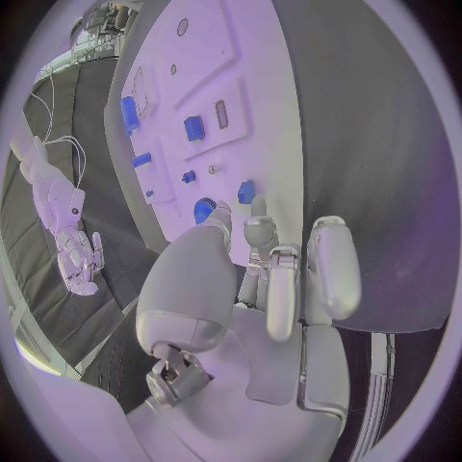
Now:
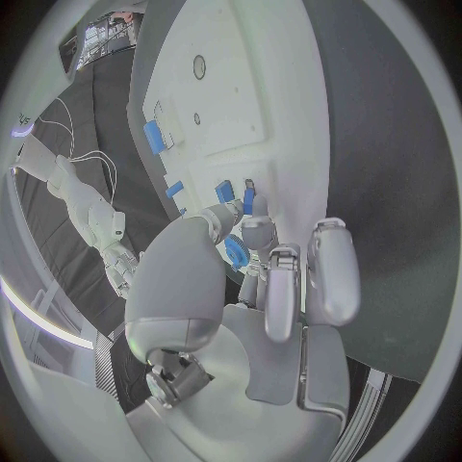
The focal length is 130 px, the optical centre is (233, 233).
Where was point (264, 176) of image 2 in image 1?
[233, 92]
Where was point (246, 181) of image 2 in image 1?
[216, 106]
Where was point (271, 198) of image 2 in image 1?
[242, 113]
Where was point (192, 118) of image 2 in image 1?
[168, 72]
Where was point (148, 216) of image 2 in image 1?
[116, 230]
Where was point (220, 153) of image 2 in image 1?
[192, 96]
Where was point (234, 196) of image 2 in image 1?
[203, 132]
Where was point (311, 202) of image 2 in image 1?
[282, 104]
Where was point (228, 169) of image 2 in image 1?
[199, 105]
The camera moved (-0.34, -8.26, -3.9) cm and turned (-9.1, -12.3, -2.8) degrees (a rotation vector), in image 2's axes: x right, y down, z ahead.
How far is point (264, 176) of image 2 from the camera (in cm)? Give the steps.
Same point in image 1: (233, 92)
Lens distortion: too large to triangulate
Depth ≈ 11.8 cm
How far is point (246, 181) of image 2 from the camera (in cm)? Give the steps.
Same point in image 1: (216, 106)
Lens distortion: too large to triangulate
Depth ≈ 13.6 cm
